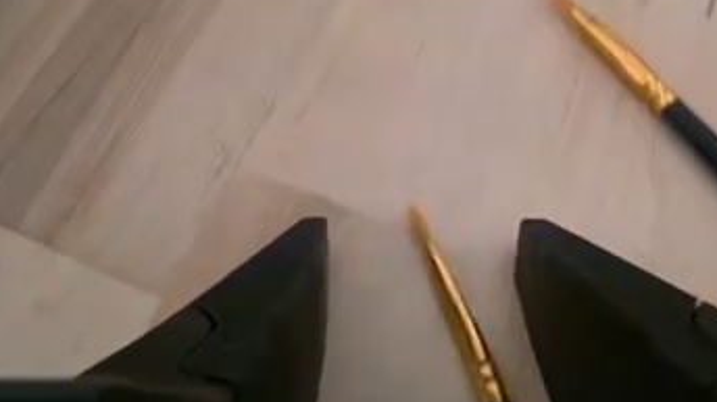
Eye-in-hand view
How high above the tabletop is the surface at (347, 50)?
roughly 0.0 cm
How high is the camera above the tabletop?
roughly 10.6 cm
